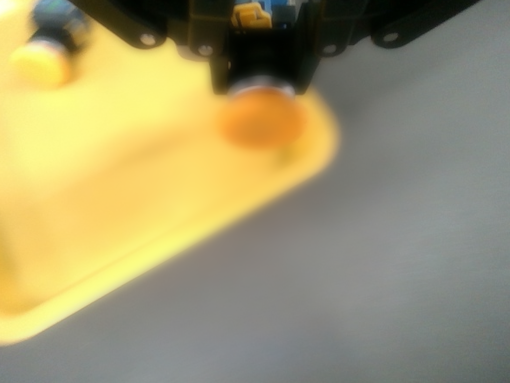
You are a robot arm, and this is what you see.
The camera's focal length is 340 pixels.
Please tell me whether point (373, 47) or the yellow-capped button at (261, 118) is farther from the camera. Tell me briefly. Point (373, 47).
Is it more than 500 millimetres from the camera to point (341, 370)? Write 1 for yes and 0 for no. 0
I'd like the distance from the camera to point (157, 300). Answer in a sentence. It's about 222 millimetres away.
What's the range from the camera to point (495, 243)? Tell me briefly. 247 millimetres, roughly.
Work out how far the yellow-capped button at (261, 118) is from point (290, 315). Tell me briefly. roughly 146 millimetres
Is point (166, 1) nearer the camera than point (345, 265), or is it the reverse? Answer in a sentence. Point (166, 1) is the nearer one.
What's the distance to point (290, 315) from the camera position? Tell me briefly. Estimated at 223 millimetres.
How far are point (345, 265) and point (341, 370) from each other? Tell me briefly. Straight line: 66 millimetres.
